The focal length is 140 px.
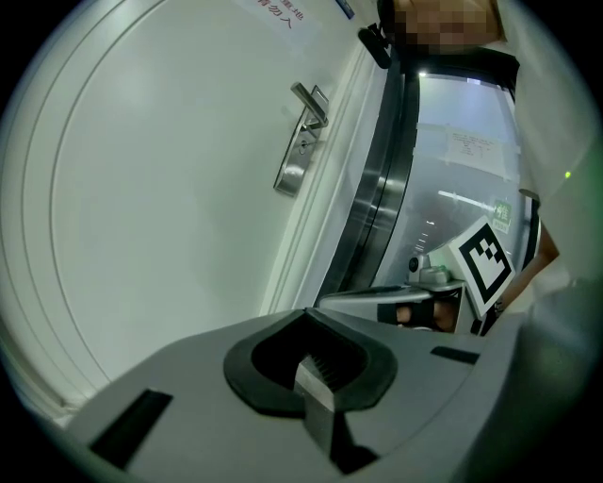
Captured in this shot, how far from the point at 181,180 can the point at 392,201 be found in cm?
76.1

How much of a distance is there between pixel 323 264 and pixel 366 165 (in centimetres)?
48.8

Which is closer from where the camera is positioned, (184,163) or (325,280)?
(184,163)

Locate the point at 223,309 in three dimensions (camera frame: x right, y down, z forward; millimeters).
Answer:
(-218, 190, 336)

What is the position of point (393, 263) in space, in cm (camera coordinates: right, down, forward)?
(41.7, 10.8, 59.4)

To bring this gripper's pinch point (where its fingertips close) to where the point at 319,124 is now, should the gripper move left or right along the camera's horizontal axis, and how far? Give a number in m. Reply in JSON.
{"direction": "right", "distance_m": 0.033}

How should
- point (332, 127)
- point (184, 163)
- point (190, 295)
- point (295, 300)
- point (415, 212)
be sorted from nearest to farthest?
1. point (184, 163)
2. point (190, 295)
3. point (332, 127)
4. point (295, 300)
5. point (415, 212)

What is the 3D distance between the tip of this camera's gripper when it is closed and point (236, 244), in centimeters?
26.4

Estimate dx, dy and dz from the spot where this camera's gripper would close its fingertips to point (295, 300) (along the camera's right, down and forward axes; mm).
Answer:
(-37, 159, 368)

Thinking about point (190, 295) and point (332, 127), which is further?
point (332, 127)

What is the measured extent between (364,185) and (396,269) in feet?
1.346

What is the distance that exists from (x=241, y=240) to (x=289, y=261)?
157 mm

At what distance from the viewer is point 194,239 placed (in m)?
0.239

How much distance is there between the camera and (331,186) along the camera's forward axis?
1.367 ft

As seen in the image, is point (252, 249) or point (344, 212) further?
point (344, 212)

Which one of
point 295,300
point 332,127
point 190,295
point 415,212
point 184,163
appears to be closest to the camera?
point 184,163

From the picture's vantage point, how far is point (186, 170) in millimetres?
189

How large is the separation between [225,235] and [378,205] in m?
0.659

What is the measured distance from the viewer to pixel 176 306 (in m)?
0.239

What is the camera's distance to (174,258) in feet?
0.719

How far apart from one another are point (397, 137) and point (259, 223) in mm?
830

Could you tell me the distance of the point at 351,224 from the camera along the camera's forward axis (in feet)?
1.966

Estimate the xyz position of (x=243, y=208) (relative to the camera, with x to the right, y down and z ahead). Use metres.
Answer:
(-0.133, -0.072, 0.296)

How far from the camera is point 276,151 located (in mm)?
300

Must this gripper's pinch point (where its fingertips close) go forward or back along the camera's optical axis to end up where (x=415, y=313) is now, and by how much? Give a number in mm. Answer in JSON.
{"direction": "back", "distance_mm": 18}

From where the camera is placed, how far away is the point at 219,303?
32.0 cm

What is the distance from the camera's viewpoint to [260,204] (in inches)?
12.71
